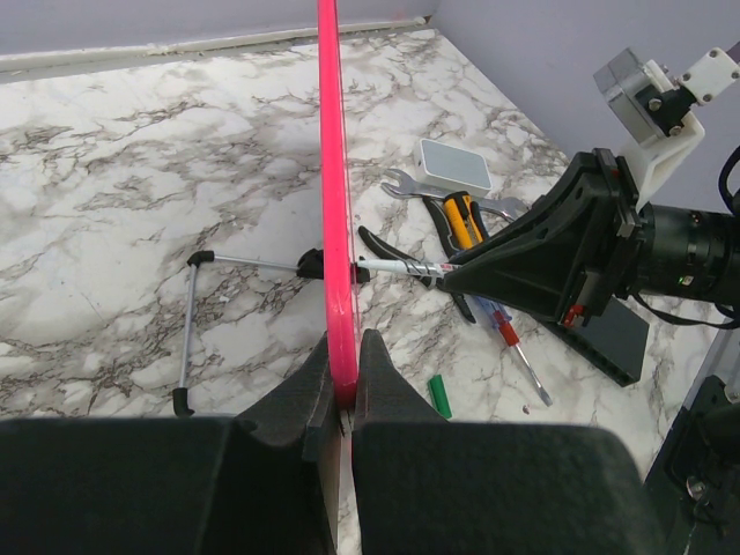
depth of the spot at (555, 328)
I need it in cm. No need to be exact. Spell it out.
fifty-three centimetres
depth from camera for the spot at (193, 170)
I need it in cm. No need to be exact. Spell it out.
forty-seven centimetres
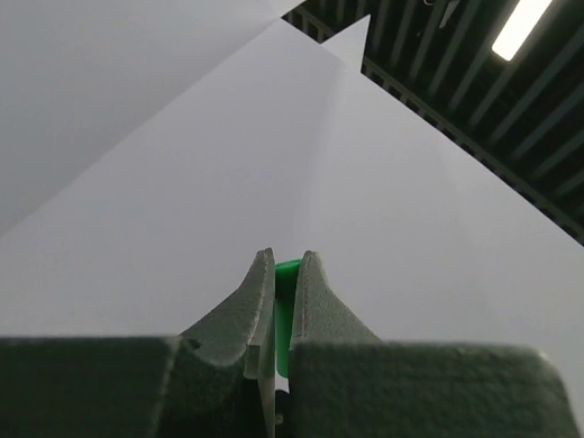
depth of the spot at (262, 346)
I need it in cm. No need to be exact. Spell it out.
eight centimetres
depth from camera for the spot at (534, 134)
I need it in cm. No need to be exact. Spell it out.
two hundred two centimetres
